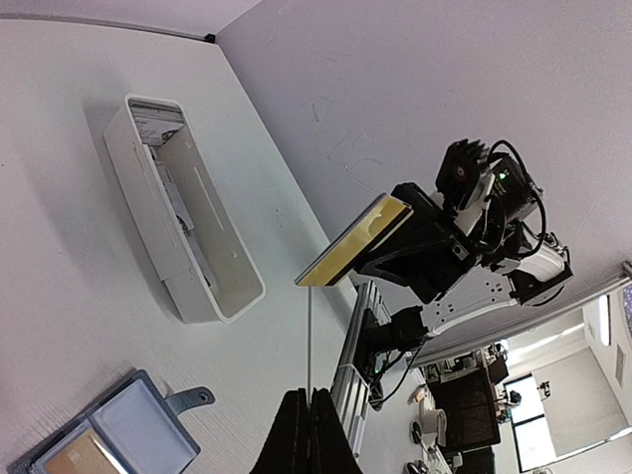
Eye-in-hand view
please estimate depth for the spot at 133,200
13.0 in.
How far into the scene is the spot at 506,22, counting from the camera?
21.9 in.
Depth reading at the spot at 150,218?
12.8 in.
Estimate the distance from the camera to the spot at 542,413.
151.5 in.
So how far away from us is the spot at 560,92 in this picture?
22.9 in.
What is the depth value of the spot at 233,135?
23.7 in.
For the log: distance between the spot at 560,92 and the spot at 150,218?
32.7 in.
